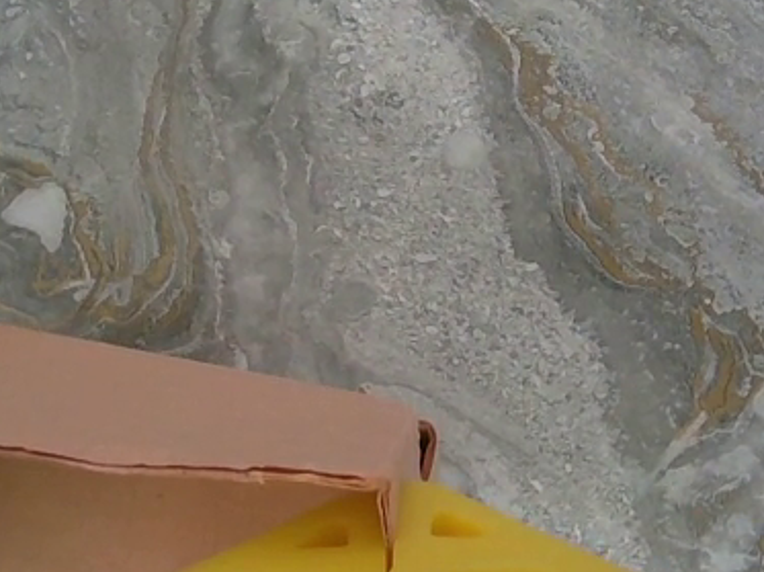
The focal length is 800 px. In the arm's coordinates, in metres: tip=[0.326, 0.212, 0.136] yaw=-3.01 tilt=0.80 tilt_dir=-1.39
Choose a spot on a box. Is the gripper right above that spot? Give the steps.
Box: at (27, 454)
Where the gripper would land: (412, 527)
Offset right in the picture ≈ -0.037 m
Offset up in the picture ≈ 0.008 m
Picture right, in the arm's axes = (cos(yaw), sin(yaw)) = (cos(-3.01), sin(-3.01)) = (-0.991, -0.131)
Picture up, in the arm's axes = (-sin(yaw), cos(yaw)) = (0.131, -0.991)
Move = offset right × picture right + offset up × picture up = -0.037 × (-0.991, -0.131) + 0.008 × (0.131, -0.991) = (0.038, -0.003) m
Target = tip + move = (0.326, 0.212) + (0.038, -0.003) = (0.364, 0.209) m
Length of the move = √(0.038² + (-0.003)²) = 0.038 m
Lined up (within 0.02 m)? 0.038 ≥ 0.02, so no
